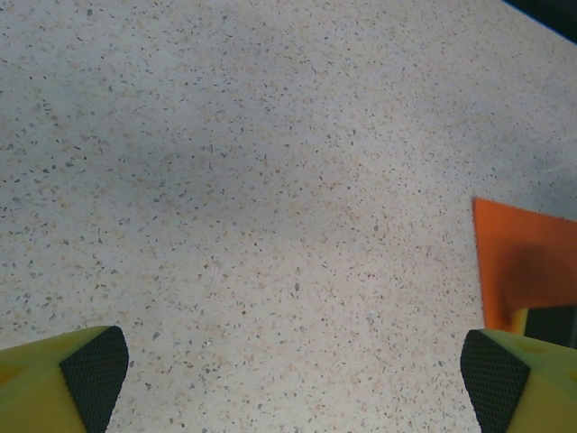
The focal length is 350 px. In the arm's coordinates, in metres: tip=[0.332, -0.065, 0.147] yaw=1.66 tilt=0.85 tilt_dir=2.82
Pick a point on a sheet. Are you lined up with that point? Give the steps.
Sheet: pixel (527, 262)
Where the gripper would land if it went straight down: (200, 330)
Error right in the image ≈ 0.317 m
Error up in the image ≈ 0.063 m
Image right, in the arm's axes = (cos(yaw), sin(yaw)) = (cos(1.66), sin(1.66)) = (-0.089, 0.996)
Image up, in the arm's axes = (-sin(yaw), cos(yaw)) = (-0.996, -0.089)
Move = error right × image right + error up × image up = 0.317 × (-0.089, 0.996) + 0.063 × (-0.996, -0.089) = (-0.091, 0.310) m
Goal = tip + move = (0.332, -0.065) + (-0.091, 0.310) = (0.241, 0.245) m
Distance to move = √((-0.091)² + 0.310²) = 0.323 m
Lined up (within 0.02 m)? 0.323 ≥ 0.02, so no
